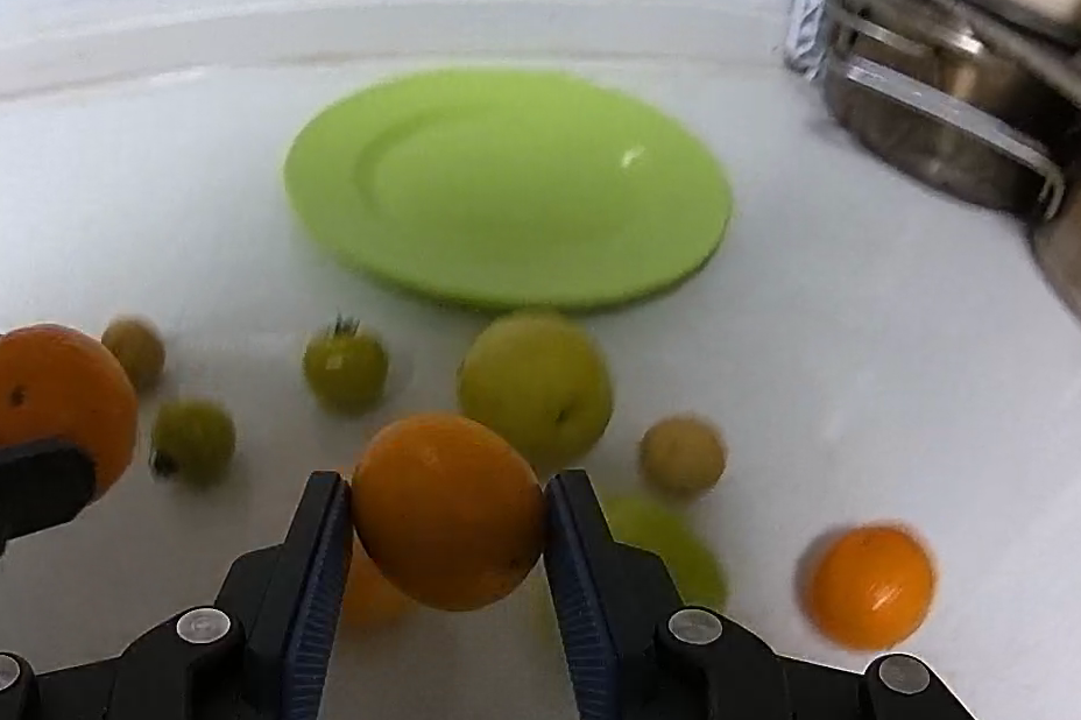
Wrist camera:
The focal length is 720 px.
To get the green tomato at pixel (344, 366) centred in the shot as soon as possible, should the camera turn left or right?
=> left
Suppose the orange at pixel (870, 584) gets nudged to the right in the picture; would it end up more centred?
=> no
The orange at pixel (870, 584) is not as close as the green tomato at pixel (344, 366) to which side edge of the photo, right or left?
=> left
